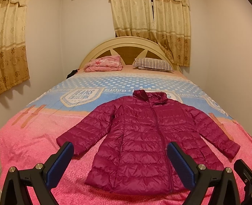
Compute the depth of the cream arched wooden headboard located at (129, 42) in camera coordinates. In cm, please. The z-distance from the camera to the cream arched wooden headboard located at (129, 42) is 176.4 cm.
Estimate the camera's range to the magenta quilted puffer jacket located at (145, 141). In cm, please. The z-distance from the camera to the magenta quilted puffer jacket located at (145, 141) is 37.8 cm.
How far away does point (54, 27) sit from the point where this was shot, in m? Along the camera's viewing axis, point (54, 27) is 1.535 m out.
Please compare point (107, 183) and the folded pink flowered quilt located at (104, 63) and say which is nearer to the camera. From the camera's viewpoint, the closer of point (107, 183) and the folded pink flowered quilt located at (104, 63) is point (107, 183).
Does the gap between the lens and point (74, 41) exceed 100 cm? Yes
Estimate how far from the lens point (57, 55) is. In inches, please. Point (57, 55) appears at a camera distance of 72.9 in.
